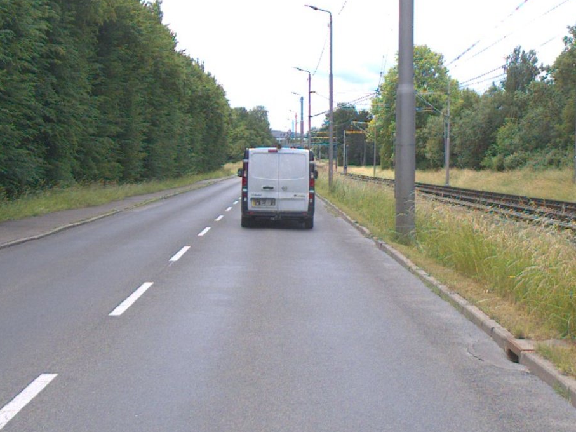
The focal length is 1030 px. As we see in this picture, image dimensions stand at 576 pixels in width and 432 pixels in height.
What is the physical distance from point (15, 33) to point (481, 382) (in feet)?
77.0

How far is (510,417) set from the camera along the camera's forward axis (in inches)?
257

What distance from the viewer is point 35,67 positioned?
36.6m

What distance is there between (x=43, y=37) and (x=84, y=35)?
1260 centimetres

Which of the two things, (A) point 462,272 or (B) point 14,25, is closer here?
(A) point 462,272

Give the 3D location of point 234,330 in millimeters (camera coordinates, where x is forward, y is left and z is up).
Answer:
(9869, 512, -1041)

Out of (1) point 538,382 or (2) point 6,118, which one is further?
(2) point 6,118

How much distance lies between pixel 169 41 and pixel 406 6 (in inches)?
2135

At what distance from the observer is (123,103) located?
192 feet

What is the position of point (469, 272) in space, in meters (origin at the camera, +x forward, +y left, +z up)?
(14.08, -2.49, -0.74)

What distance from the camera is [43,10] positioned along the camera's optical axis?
36.1 m

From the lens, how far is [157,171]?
239ft

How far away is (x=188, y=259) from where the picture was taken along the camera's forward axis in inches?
672

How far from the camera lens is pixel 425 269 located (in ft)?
49.8

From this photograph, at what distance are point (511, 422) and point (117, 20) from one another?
47084 millimetres

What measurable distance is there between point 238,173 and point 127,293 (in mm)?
16128

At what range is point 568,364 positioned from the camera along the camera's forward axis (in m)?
7.60

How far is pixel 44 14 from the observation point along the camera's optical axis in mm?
36136

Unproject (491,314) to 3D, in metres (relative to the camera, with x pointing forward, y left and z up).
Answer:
(10.35, -2.05, -0.94)

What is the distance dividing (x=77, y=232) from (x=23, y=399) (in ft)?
61.5

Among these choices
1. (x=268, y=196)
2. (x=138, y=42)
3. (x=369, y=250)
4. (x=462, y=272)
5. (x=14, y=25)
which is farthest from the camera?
(x=138, y=42)

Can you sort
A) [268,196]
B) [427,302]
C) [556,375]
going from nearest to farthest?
[556,375] < [427,302] < [268,196]

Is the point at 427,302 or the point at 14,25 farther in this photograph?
the point at 14,25
